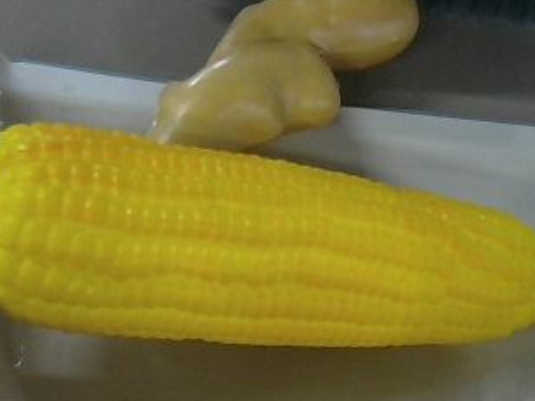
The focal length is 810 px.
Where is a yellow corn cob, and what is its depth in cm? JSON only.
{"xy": [112, 233], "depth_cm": 18.0}
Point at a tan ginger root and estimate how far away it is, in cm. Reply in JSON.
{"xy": [266, 85], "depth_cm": 24.6}
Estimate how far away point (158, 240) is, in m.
0.18
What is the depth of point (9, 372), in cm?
22.6
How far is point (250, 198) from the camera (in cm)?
19.3
